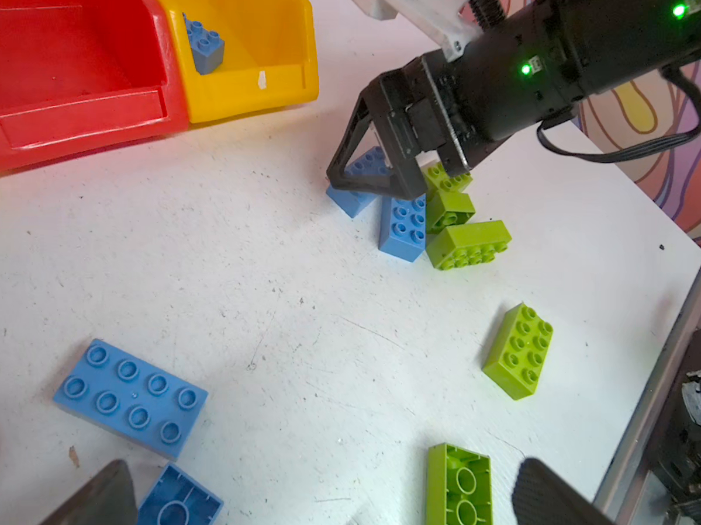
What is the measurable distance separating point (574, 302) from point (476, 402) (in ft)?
0.536

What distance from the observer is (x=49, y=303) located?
0.207 metres

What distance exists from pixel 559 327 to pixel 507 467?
0.139m

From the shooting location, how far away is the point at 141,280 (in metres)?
0.233

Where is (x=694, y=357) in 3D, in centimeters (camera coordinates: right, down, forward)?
(32.5, 8.4, 39.8)

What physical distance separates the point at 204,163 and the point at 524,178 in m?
0.349

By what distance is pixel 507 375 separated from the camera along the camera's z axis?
0.290 metres

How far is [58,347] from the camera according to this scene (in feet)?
0.654

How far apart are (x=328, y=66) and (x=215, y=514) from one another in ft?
1.288

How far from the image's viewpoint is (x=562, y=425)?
30.7 cm

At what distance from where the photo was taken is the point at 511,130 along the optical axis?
24.0cm

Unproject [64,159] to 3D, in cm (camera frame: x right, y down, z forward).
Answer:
(-19.3, -6.5, 25.0)

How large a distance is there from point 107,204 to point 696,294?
59.7 centimetres

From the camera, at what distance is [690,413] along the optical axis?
1.149 ft

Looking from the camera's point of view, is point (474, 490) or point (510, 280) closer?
point (474, 490)

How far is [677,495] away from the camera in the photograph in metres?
0.310

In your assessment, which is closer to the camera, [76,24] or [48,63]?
[48,63]

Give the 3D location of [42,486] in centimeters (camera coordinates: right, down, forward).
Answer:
(-14.2, 9.6, 17.2)

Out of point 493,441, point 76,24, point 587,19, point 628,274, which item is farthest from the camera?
point 628,274

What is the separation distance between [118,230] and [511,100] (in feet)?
0.808

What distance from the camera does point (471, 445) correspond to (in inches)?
10.59

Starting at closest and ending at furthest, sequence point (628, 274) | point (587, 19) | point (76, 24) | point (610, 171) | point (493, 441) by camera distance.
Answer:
point (587, 19), point (493, 441), point (76, 24), point (628, 274), point (610, 171)
